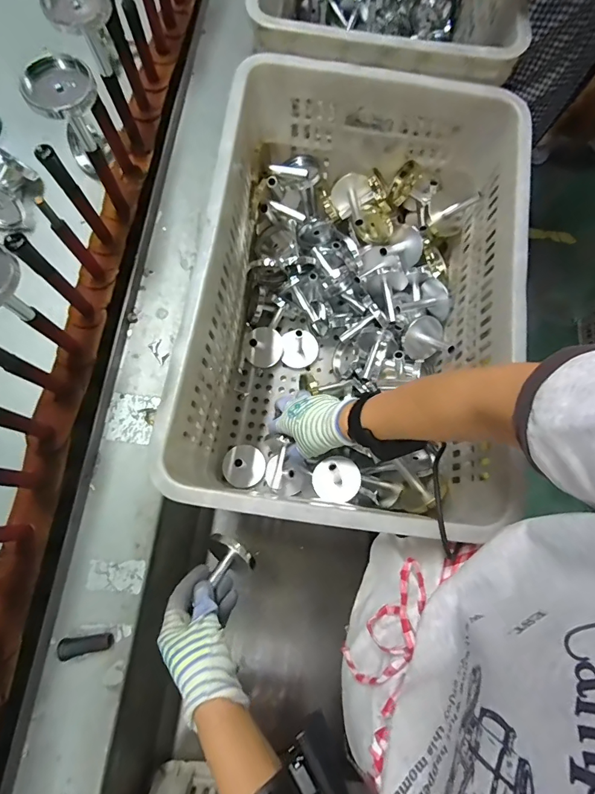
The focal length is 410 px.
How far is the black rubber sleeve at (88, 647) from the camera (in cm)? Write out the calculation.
Opposite edges: (56, 652), (114, 637)
True size: about 6.5 cm
Apparent size = sqrt((114 - 56)^2 + (652 - 637)^2) = 60 px
Depth = focal length * true size / apparent size = 410 * 6.5 / 60 = 44.4 cm
